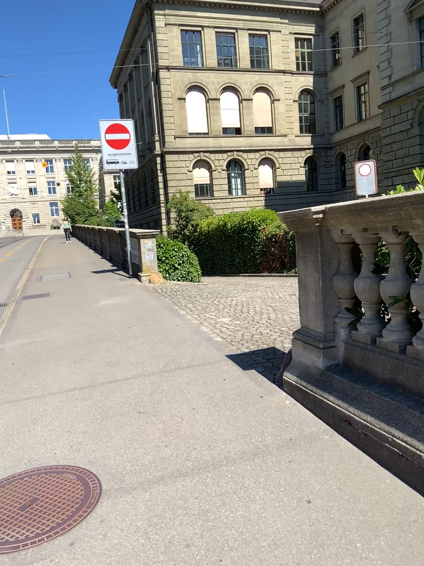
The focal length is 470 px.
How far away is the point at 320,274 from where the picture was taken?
3230mm

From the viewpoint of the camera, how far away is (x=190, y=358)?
4410mm

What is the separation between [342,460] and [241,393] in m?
1.10

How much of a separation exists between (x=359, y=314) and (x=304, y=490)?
123cm

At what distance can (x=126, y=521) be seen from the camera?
220 centimetres

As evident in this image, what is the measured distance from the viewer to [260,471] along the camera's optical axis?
8.30ft

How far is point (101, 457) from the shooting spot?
9.20 feet

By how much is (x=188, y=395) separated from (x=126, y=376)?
806 millimetres

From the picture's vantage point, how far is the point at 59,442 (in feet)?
9.98

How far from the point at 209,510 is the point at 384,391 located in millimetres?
1173

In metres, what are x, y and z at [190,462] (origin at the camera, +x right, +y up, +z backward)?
(-0.13, -1.02, -2.66)

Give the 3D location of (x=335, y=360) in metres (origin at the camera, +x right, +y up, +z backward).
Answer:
(0.83, -0.53, -3.16)

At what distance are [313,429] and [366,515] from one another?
84cm

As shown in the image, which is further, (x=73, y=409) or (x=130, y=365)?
(x=130, y=365)

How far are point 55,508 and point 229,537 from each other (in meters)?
0.89

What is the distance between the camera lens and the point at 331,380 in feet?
9.99

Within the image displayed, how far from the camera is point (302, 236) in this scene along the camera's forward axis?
3.36 metres

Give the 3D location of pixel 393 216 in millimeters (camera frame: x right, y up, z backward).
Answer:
(979, 351, -2551)

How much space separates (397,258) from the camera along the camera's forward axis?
268 cm
